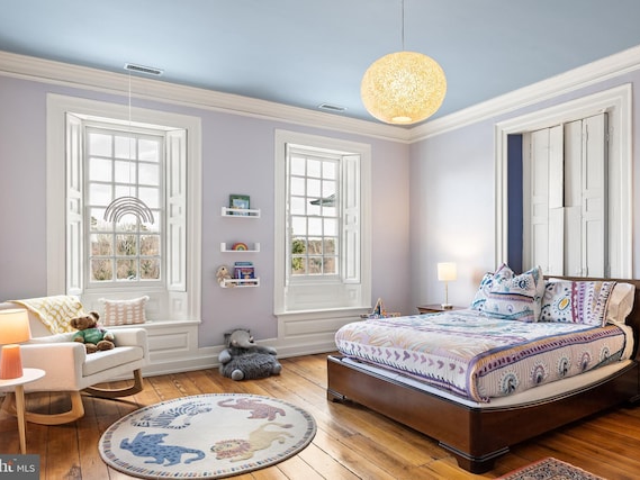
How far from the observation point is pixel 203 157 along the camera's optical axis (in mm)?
4680

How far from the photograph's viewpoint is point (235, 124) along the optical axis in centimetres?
487

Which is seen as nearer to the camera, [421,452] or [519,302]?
[421,452]

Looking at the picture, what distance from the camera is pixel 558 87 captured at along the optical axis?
4280 mm

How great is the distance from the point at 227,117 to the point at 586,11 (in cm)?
330

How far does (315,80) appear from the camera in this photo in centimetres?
434

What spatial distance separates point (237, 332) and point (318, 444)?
2127 millimetres

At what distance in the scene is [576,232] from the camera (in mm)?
4338

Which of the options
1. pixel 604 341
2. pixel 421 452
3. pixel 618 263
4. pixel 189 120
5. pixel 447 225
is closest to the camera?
pixel 421 452

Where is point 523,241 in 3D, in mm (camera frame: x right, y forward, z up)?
(2180, 4851, -12)

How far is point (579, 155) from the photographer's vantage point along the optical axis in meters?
4.33

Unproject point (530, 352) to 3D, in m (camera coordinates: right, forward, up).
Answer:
(1.27, 2.74, -0.68)

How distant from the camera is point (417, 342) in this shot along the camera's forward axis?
2.93 m

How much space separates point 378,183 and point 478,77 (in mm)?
1929

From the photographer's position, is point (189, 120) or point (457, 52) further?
point (189, 120)

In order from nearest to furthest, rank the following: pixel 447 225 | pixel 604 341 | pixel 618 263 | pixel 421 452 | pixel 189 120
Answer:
pixel 421 452
pixel 604 341
pixel 618 263
pixel 189 120
pixel 447 225

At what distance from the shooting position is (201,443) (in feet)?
9.19

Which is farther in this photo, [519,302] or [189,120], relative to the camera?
[189,120]

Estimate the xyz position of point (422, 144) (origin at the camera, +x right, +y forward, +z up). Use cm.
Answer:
(133, 590, 124)

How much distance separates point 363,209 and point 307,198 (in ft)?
2.36

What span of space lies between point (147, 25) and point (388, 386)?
3055 millimetres

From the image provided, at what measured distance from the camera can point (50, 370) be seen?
3.00 meters

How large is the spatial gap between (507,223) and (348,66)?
2.32 meters
